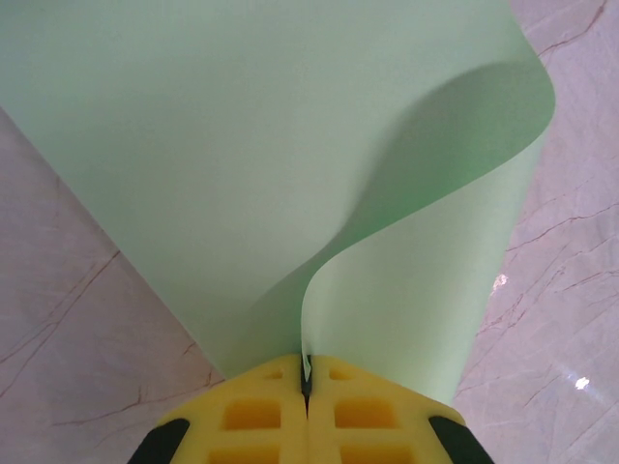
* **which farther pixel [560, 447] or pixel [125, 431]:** pixel [560, 447]
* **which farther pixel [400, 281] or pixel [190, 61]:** pixel [400, 281]
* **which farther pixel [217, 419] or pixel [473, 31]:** pixel [473, 31]
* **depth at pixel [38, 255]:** 2.7 inches
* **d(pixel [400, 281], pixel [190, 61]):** 2.7 inches
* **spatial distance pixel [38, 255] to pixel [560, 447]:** 7.2 inches
